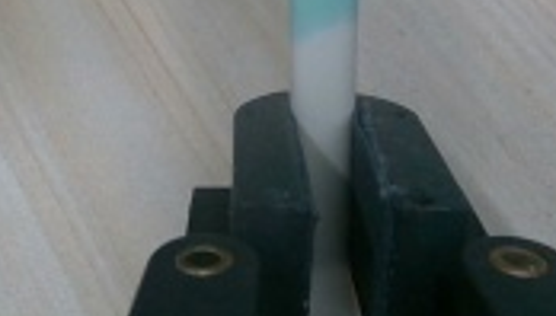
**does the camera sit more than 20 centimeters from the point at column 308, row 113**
nope

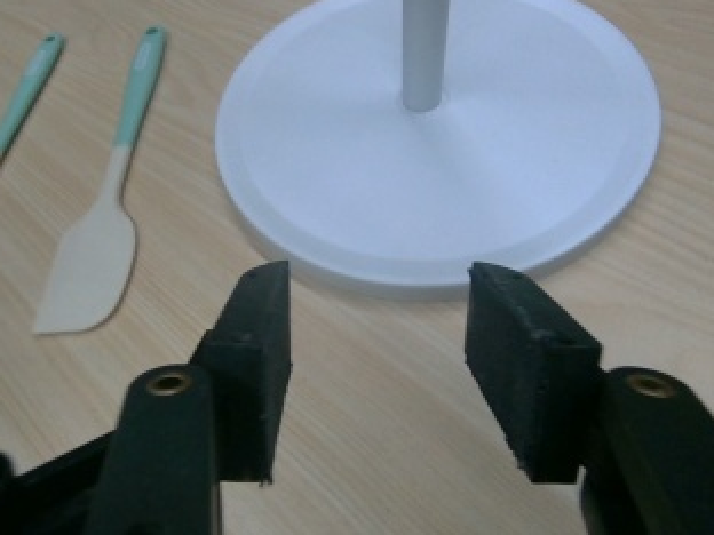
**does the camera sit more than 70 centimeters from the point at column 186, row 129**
nope

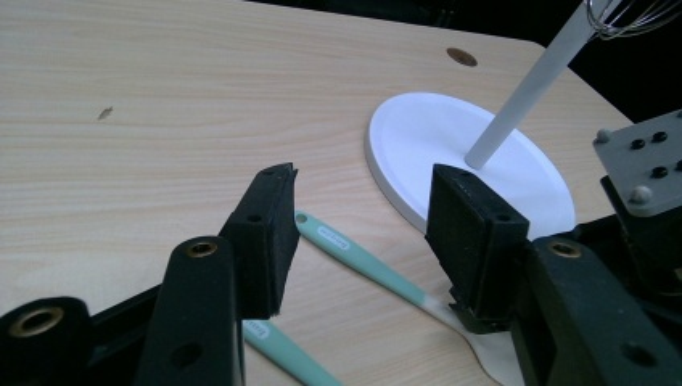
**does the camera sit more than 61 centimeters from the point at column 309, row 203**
nope

